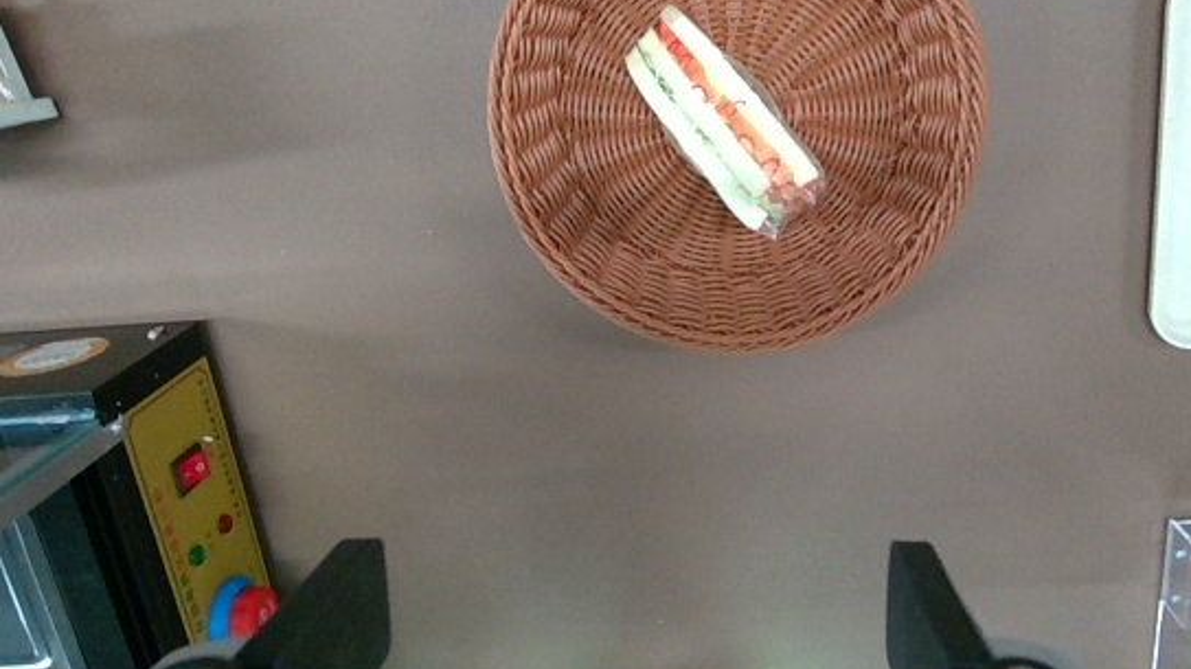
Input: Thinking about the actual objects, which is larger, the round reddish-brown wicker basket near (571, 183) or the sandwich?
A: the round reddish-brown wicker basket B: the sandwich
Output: A
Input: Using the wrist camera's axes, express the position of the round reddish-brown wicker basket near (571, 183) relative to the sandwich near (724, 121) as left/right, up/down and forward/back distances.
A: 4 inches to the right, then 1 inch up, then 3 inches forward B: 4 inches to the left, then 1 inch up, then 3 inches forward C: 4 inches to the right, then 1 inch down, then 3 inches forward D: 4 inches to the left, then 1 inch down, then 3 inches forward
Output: D
